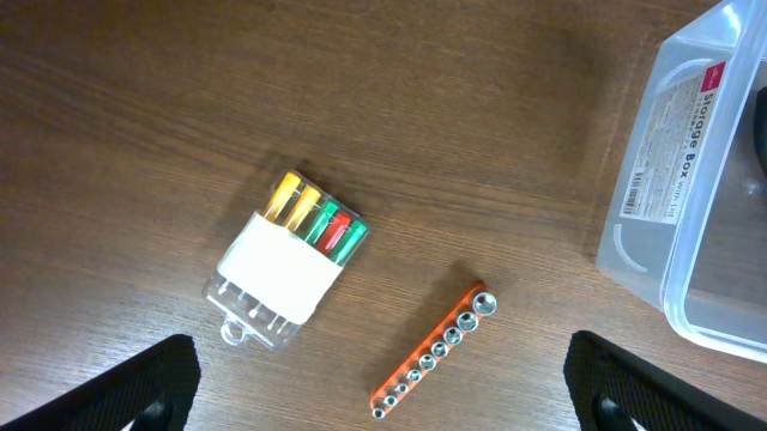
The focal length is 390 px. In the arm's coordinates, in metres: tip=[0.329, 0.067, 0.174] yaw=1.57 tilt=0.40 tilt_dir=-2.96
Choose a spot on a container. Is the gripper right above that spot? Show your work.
Container: pixel (683, 244)
Going straight down, the gripper lands at: (403, 249)
Offset right in the picture ~ 0.128 m
Offset up in the picture ~ 0.017 m
Picture right, in the arm's axes = (cos(yaw), sin(yaw)) = (cos(1.57), sin(1.57)) = (0.001, 1.000)
Picture up, in the arm's axes = (-sin(yaw), cos(yaw)) = (-1.000, 0.001)
Move = offset right * picture right + offset up * picture up = 0.128 * (0.001, 1.000) + 0.017 * (-1.000, 0.001) = (-0.017, 0.128) m
Goal = tip + move = (0.329, 0.067) + (-0.017, 0.128) = (0.312, 0.195) m
Distance to move = sqrt((-0.017)**2 + 0.128**2) = 0.129 m
Lined up (within 0.02 m)? 0.129 >= 0.02, so no
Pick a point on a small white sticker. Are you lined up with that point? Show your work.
Small white sticker: pixel (683, 107)
Going straight down, the gripper lands at: (403, 249)
Offset right in the picture ~ 0.147 m
Offset up in the picture ~ 0.085 m
Picture right, in the arm's axes = (cos(yaw), sin(yaw)) = (cos(1.57), sin(1.57)) = (0.001, 1.000)
Picture up, in the arm's axes = (-sin(yaw), cos(yaw)) = (-1.000, 0.001)
Move = offset right * picture right + offset up * picture up = 0.147 * (0.001, 1.000) + 0.085 * (-1.000, 0.001) = (-0.085, 0.147) m
Goal = tip + move = (0.329, 0.067) + (-0.085, 0.147) = (0.244, 0.214) m
Distance to move = sqrt((-0.085)**2 + 0.147**2) = 0.170 m
Lined up (within 0.02 m)? 0.170 >= 0.02, so no
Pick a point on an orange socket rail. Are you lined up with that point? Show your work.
Orange socket rail: pixel (398, 378)
Going straight down, the gripper lands at: (403, 249)
Offset right in the picture ~ -0.002 m
Offset up in the picture ~ -0.091 m
Picture right, in the arm's axes = (cos(yaw), sin(yaw)) = (cos(1.57), sin(1.57)) = (0.001, 1.000)
Picture up, in the arm's axes = (-sin(yaw), cos(yaw)) = (-1.000, 0.001)
Move = offset right * picture right + offset up * picture up = -0.002 * (0.001, 1.000) + (-0.091) * (-1.000, 0.001) = (0.091, -0.002) m
Goal = tip + move = (0.329, 0.067) + (0.091, -0.002) = (0.420, 0.065) m
Distance to move = sqrt(0.091**2 + (-0.002)**2) = 0.091 m
Lined up (within 0.02 m)? 0.091 >= 0.02, so no
